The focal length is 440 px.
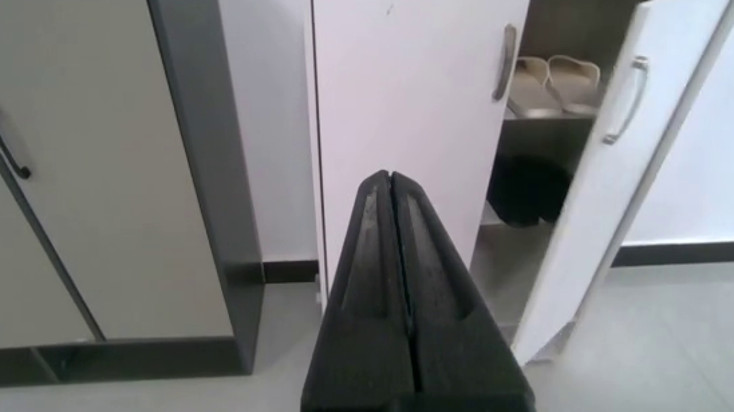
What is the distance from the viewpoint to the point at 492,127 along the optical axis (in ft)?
1.82

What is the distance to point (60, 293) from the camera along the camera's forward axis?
684 mm

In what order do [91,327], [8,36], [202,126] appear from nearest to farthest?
[8,36]
[202,126]
[91,327]

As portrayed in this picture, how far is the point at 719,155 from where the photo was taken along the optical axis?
96.9 cm

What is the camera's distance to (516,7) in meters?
0.47

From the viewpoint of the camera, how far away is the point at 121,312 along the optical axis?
72.0 centimetres

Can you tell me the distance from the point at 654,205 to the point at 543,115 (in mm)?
616

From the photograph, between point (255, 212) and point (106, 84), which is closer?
point (106, 84)

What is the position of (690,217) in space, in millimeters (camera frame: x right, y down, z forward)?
(777, 27, 1078)

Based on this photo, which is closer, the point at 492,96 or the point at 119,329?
the point at 492,96

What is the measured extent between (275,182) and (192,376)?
42.2 centimetres

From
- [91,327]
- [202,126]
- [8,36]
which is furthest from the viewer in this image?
[91,327]

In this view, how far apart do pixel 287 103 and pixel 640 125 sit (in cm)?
54.5

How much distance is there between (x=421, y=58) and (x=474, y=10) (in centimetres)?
7.2

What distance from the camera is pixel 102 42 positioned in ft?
1.49

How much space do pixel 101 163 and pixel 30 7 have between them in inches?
7.33

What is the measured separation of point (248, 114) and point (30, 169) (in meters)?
0.35

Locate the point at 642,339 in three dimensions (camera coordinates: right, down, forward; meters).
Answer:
(0.585, 0.284, 0.952)

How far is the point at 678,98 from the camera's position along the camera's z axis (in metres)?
0.55

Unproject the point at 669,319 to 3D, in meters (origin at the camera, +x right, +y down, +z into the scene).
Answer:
(0.667, 0.251, 0.990)

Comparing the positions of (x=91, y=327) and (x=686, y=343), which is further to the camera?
(x=686, y=343)

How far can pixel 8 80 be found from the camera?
1.556 ft

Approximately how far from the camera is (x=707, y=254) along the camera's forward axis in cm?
113.7
